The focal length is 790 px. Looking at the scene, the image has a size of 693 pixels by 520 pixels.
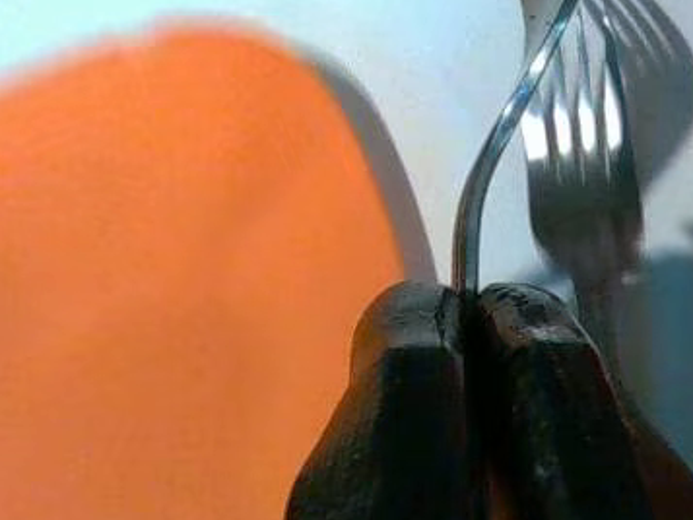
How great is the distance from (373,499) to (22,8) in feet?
0.952

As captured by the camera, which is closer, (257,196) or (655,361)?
(655,361)

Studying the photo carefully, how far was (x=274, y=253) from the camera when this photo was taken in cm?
18.3

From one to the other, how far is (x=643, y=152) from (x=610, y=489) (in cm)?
14.2

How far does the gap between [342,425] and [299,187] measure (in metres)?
0.123

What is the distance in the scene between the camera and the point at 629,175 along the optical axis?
0.603ft

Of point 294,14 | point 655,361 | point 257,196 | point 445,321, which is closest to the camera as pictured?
point 445,321

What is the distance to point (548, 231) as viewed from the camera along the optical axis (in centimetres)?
18.1

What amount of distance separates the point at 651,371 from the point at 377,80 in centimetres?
11.1

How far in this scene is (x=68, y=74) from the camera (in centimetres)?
23.7

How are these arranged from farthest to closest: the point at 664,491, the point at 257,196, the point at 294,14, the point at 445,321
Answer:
1. the point at 294,14
2. the point at 257,196
3. the point at 445,321
4. the point at 664,491

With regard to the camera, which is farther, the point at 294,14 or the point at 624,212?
the point at 294,14

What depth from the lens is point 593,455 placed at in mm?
64

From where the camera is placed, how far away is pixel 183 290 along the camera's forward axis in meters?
0.192

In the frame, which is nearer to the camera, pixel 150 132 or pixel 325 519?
pixel 325 519

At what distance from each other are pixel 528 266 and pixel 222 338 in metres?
0.072

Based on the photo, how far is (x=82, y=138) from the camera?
22.4 centimetres

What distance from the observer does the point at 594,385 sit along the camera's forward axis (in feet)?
0.234

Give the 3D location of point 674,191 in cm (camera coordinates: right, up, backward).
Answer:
(7.6, 1.6, -17.8)

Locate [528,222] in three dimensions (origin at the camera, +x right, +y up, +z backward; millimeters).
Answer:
(43, 9, -184)

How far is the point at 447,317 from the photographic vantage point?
0.088m

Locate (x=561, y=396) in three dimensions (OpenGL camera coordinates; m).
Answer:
(0.019, -0.012, -0.069)

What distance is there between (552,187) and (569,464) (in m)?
0.132
